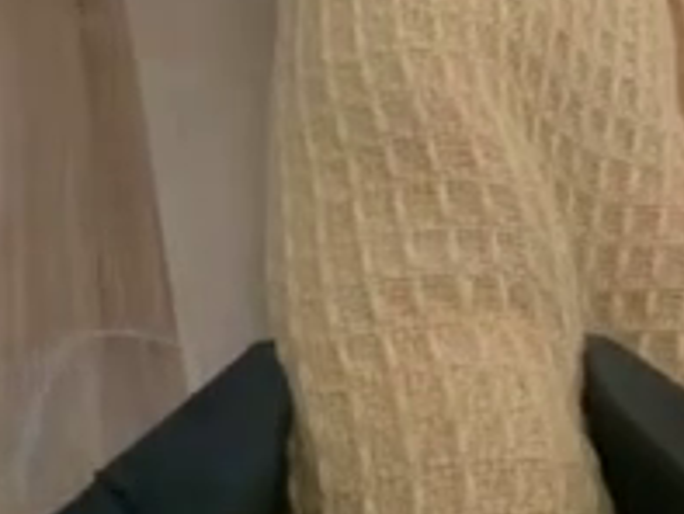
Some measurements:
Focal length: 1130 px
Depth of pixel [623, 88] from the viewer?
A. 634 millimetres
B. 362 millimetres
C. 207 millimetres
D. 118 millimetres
D
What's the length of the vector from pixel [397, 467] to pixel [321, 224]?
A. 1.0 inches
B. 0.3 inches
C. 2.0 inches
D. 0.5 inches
A
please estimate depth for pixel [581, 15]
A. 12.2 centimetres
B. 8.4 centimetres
A
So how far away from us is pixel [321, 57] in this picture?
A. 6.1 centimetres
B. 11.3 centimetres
B
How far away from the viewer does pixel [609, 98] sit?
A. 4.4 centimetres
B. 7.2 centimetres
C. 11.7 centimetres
C
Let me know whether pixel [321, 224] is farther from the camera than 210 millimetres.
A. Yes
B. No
B
